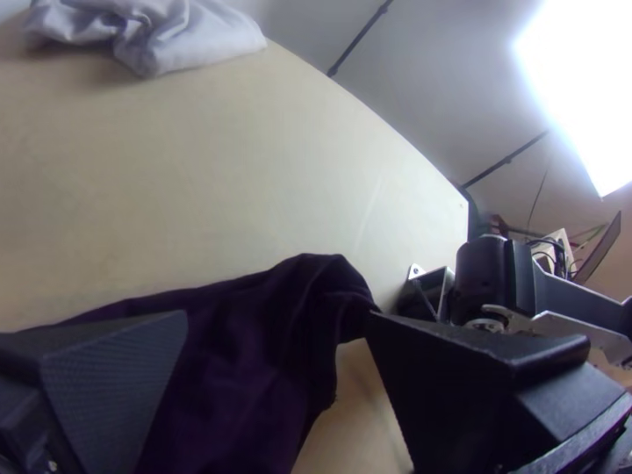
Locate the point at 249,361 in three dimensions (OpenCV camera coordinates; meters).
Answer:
(-0.039, 0.076, 0.172)

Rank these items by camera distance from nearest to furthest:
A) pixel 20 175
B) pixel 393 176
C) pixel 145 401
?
pixel 145 401 < pixel 20 175 < pixel 393 176

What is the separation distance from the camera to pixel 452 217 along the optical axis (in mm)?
426

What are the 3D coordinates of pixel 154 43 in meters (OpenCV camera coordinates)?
(-0.148, -0.190, 0.217)

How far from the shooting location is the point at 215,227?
0.753ft

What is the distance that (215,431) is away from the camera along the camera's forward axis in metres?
0.148

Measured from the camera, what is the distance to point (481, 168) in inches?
48.90

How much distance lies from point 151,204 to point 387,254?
0.772ft

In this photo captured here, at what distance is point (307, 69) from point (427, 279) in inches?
12.44

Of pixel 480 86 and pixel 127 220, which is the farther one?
pixel 480 86

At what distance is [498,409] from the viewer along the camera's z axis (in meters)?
0.046

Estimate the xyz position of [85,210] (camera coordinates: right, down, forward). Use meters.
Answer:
(-0.169, -0.021, 0.177)

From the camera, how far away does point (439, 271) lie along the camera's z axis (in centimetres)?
28.1

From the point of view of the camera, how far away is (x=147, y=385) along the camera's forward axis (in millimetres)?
67

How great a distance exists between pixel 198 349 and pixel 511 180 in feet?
4.952

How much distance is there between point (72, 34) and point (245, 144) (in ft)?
0.788

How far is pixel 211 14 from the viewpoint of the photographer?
26.8 centimetres

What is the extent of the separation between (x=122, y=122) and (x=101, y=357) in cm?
24.6

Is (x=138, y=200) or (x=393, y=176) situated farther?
(x=393, y=176)

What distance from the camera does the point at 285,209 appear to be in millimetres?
271

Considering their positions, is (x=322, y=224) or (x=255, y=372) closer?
(x=255, y=372)

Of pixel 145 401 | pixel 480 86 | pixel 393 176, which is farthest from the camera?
pixel 480 86

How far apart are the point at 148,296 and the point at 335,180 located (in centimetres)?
21.7
